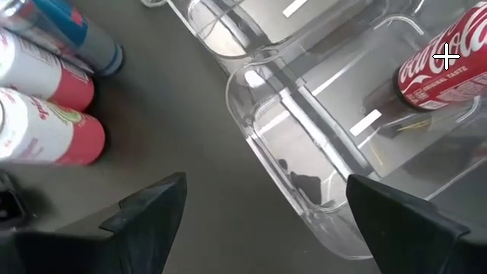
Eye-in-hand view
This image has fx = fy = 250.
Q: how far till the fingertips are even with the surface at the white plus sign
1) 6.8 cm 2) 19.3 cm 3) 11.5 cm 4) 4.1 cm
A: 3
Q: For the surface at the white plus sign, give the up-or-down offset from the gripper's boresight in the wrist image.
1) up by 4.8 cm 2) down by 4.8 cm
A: 1
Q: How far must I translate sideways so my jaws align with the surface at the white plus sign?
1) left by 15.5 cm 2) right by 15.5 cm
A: 2
